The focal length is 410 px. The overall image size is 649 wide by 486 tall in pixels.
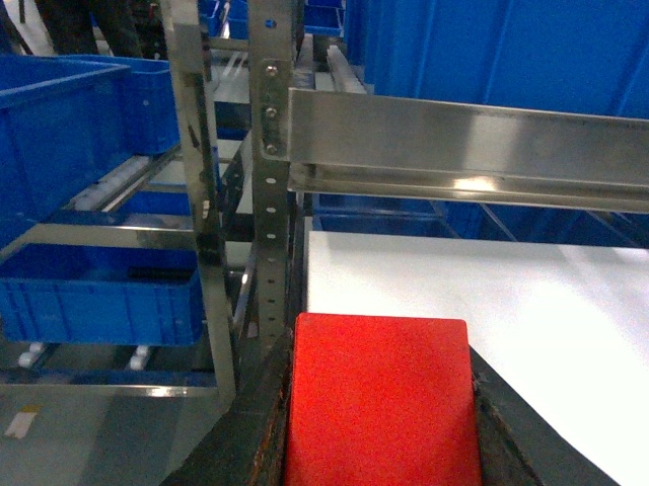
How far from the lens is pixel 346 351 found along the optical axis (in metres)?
0.08

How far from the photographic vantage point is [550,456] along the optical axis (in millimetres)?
64

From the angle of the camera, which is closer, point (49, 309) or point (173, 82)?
point (173, 82)

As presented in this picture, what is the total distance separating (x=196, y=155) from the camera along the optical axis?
0.52 meters

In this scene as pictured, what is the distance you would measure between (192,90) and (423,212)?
77.8 cm

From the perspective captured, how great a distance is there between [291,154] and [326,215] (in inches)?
25.12

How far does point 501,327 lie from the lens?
1.381 ft

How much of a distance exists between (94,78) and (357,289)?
0.55 meters

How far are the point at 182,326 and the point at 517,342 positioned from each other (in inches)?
28.26

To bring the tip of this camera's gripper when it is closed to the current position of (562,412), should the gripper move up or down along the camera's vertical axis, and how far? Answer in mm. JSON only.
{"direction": "down", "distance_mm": 116}

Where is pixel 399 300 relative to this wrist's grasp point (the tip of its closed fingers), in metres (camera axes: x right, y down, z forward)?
(0.061, 0.029, 0.335)

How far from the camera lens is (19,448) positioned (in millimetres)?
972

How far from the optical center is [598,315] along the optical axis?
0.45 metres

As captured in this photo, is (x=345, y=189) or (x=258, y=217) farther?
(x=258, y=217)

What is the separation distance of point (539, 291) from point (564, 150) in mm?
159

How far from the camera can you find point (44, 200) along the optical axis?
0.56 metres

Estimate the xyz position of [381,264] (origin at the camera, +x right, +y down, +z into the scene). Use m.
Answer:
(0.057, 0.015, 0.479)

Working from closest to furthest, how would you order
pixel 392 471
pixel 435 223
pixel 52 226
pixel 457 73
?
pixel 392 471, pixel 457 73, pixel 52 226, pixel 435 223

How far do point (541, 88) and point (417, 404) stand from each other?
40.9 cm

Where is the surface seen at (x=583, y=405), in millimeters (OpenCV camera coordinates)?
(221, 136, 360)

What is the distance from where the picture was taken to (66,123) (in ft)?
1.94

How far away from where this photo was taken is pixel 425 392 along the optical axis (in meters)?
0.08

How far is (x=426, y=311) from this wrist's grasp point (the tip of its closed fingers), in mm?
341

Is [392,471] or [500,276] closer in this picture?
[392,471]

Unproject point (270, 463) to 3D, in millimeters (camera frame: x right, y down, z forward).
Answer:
(-10, 35, 67)

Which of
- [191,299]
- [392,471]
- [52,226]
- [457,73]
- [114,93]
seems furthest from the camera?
[191,299]

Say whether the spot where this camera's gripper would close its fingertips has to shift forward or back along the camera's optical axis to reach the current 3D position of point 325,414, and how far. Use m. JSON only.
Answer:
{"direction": "back", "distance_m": 0.025}
